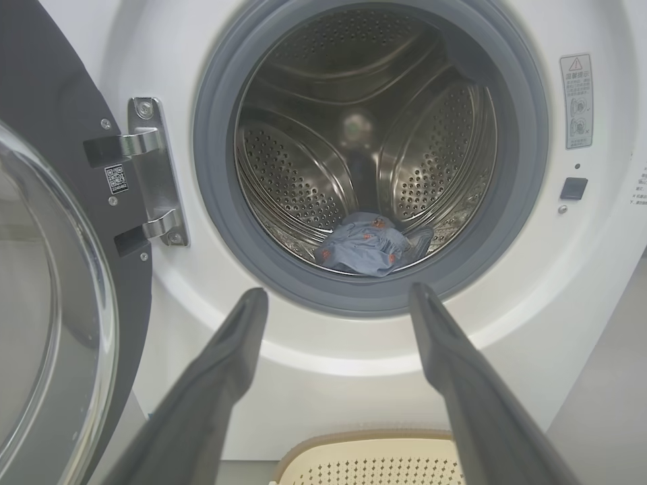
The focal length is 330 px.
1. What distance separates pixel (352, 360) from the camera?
0.411 m.
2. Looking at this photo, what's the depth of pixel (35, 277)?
0.206 m.
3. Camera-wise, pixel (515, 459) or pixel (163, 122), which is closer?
Pixel (515, 459).
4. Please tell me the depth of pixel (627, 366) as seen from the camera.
0.675 m.
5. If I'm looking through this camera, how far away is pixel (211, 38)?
0.276 m.
